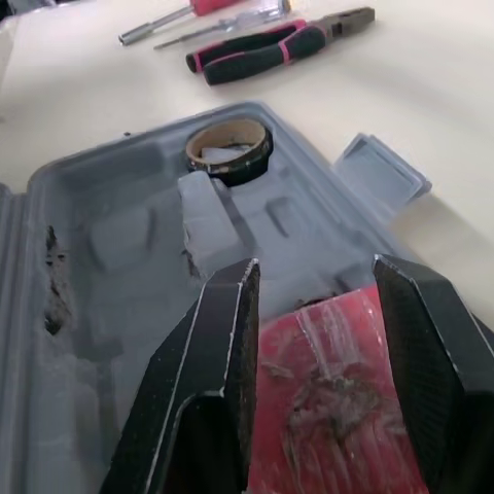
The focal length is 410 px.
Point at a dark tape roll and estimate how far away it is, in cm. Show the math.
Location: (247, 167)
Opposite edges: (188, 161), (272, 145)
Span in the image = √((272 - 188)² + (161 - 145)²) = 86 px
True span ≈ 4.0 cm
Depth = focal length · true span / span in the image = 410 · 4.0 / 86 = 19.1 cm
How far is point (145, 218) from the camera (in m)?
0.183
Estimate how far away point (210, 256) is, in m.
0.145
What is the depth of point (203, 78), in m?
0.299
